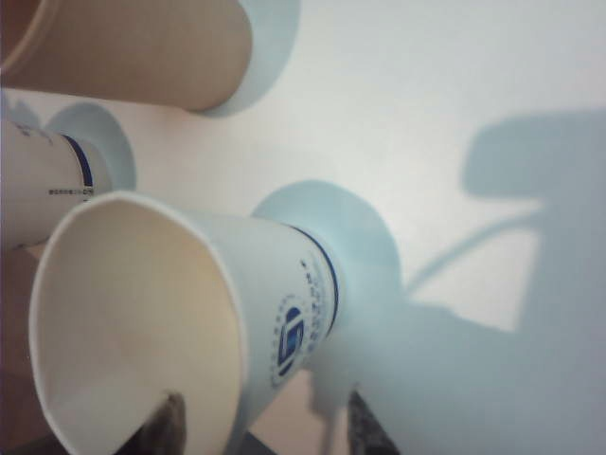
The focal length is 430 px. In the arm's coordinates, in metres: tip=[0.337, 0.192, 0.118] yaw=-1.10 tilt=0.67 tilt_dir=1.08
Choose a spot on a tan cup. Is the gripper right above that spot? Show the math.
Tan cup: at (180, 52)
Going straight down, the gripper lands at: (269, 393)
Gap right in the image ≈ -0.050 m
Gap up in the image ≈ 0.092 m
Image right, in the arm's axes = (cos(yaw), sin(yaw)) = (cos(-1.10), sin(-1.10)) = (0.454, -0.891)
Image up, in the arm's axes = (-sin(yaw), cos(yaw)) = (0.891, 0.454)
Move = gap right × image right + gap up × image up = -0.050 × (0.454, -0.891) + 0.092 × (0.891, 0.454) = (0.059, 0.086) m
New position = tip + move = (0.337, 0.192) + (0.059, 0.086) = (0.396, 0.278) m
Distance to move = √(0.059² + 0.086²) = 0.104 m
Lined up (within 0.02 m)? 0.104 ≥ 0.02, so no
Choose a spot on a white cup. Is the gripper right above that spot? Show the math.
White cup: at (158, 300)
Going straight down, the gripper lands at: (269, 393)
Gap right in the image ≈ -0.059 m
Gap up in the image ≈ 0.011 m
Image right, in the arm's axes = (cos(yaw), sin(yaw)) = (cos(-1.10), sin(-1.10)) = (0.454, -0.891)
Image up, in the arm's axes = (-sin(yaw), cos(yaw)) = (0.891, 0.454)
Move = gap right × image right + gap up × image up = -0.059 × (0.454, -0.891) + 0.011 × (0.891, 0.454) = (-0.017, 0.058) m
New position = tip + move = (0.337, 0.192) + (-0.017, 0.058) = (0.320, 0.250) m
Distance to move = √((-0.017)² + 0.058²) = 0.060 m
Lined up (within 0.02 m)? 0.060 ≥ 0.02, so no
